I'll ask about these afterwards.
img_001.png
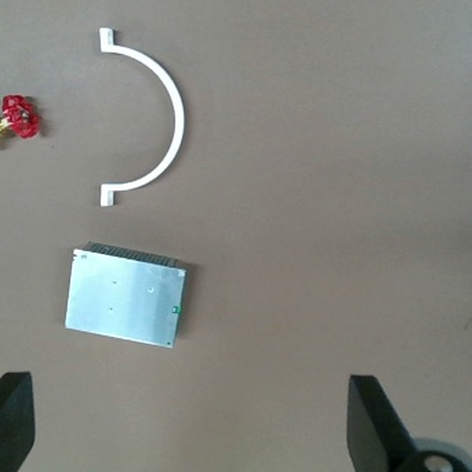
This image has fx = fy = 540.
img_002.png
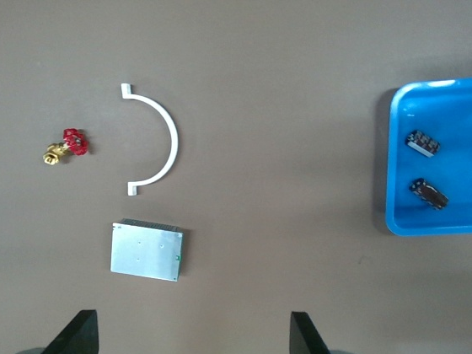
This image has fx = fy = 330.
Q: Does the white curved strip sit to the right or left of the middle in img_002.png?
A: left
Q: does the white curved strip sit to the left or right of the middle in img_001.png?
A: left
